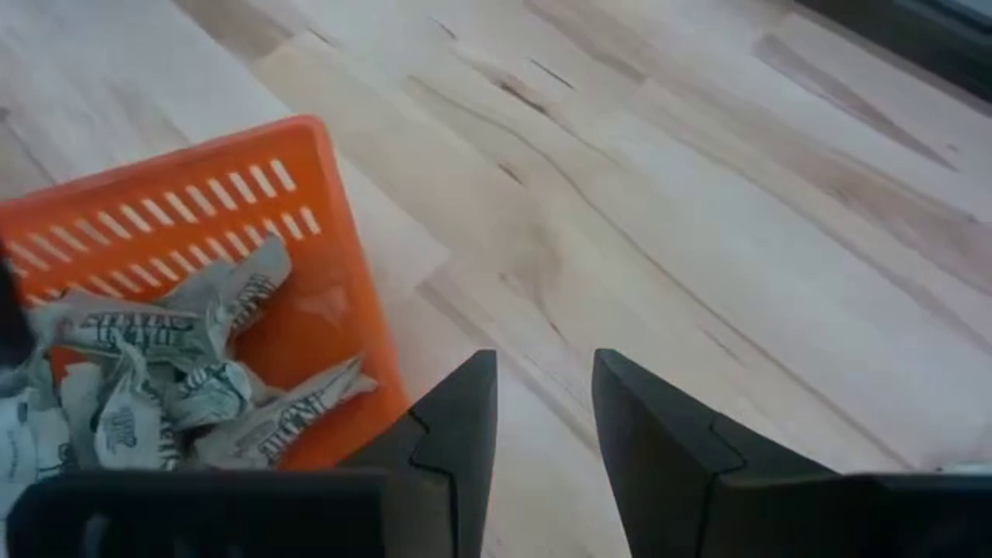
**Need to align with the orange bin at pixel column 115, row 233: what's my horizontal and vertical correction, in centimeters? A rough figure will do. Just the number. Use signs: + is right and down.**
-14, -1

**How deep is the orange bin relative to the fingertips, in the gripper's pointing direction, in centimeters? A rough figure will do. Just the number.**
7

